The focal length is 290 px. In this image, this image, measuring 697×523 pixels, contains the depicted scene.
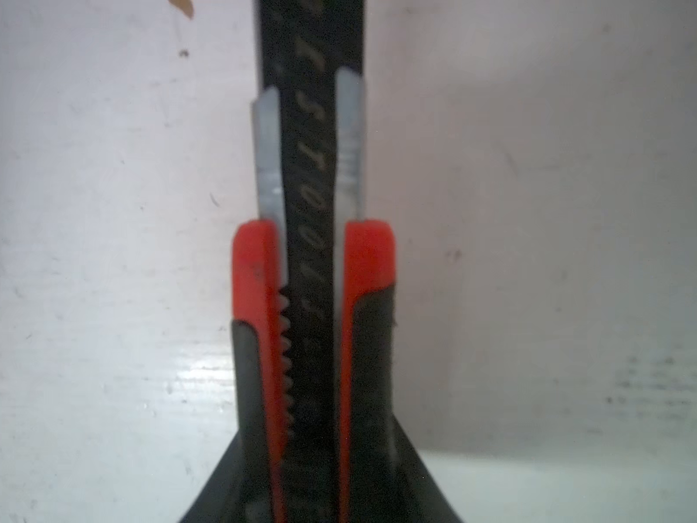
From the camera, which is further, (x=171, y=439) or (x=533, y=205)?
(x=171, y=439)

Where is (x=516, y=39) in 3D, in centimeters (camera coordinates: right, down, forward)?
(3.9, -4.9, 7.3)

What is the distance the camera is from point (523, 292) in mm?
86

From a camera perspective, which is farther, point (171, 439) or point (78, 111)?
point (171, 439)

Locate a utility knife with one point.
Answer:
[314, 271]

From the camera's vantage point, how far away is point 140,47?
0.075 metres

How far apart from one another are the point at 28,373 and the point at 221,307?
3.44 inches

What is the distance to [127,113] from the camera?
7.9cm

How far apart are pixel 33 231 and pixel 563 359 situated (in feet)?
0.558

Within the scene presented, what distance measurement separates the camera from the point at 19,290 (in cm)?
9.4

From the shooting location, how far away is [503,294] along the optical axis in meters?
0.086

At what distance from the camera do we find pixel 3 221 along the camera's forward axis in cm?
8.8

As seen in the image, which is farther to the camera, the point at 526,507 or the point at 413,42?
the point at 526,507

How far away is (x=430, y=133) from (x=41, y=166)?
0.118 metres

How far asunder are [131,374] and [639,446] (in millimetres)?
163

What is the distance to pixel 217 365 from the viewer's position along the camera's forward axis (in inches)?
3.79

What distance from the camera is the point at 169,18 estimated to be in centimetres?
7.3

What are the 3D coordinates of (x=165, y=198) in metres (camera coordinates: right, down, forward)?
(-0.056, -0.018, 0.084)
